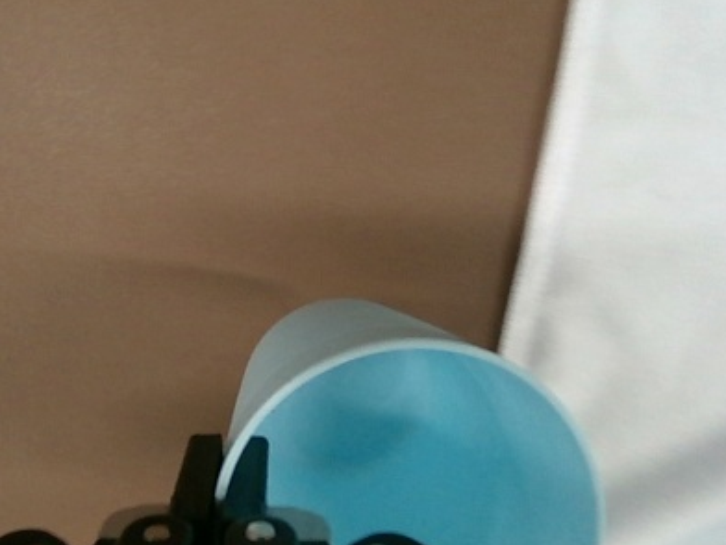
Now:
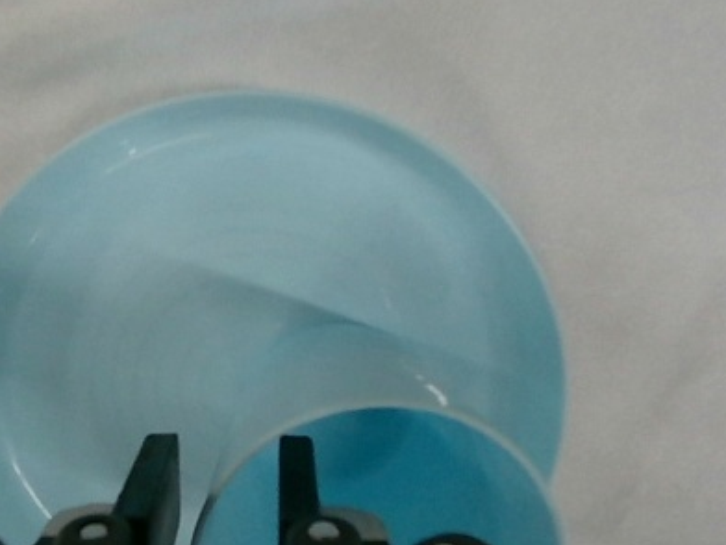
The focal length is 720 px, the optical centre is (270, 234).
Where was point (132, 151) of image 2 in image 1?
out of view
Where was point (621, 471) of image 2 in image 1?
out of view
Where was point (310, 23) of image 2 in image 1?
out of view
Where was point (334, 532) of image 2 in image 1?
on the gripper
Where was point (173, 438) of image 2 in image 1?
on the gripper
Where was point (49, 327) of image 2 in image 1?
out of view
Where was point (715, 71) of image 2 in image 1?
out of view
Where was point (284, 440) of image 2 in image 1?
on the gripper
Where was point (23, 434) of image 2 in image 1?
out of view
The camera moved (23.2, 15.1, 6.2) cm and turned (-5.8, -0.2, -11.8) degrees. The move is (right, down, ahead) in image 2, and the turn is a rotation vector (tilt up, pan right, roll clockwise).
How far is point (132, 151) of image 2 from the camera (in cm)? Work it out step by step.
Same point in image 1: out of view, so can't triangulate
Depth by eye ≈ 20.9 cm
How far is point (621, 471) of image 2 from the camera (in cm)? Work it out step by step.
Same point in image 1: out of view, so can't triangulate
Depth by eye ≈ 23.3 cm
